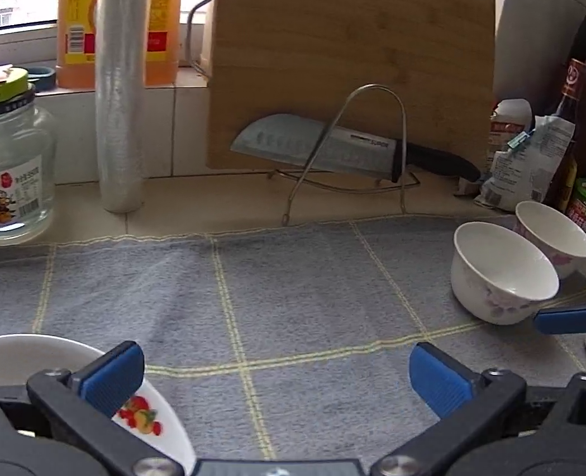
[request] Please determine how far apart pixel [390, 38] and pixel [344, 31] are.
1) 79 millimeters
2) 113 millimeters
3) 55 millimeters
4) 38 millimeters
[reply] 3) 55 millimeters
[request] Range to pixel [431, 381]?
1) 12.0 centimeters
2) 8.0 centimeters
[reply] 1) 12.0 centimeters
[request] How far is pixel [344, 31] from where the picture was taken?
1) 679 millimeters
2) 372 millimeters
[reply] 2) 372 millimeters
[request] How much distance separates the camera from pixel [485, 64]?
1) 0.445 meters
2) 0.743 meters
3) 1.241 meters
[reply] 1) 0.445 meters
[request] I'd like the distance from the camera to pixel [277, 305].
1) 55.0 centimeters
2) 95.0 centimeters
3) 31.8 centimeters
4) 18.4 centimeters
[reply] 3) 31.8 centimeters
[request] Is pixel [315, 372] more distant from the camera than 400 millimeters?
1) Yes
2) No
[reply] 2) No
